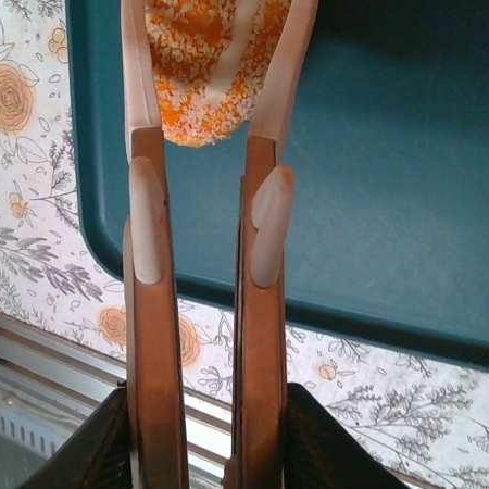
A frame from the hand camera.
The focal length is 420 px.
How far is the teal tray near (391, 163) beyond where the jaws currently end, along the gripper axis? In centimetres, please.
10.9 cm or so.
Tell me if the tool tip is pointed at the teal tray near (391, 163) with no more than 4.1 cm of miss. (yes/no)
no
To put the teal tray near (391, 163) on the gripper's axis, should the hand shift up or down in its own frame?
Move the gripper up.
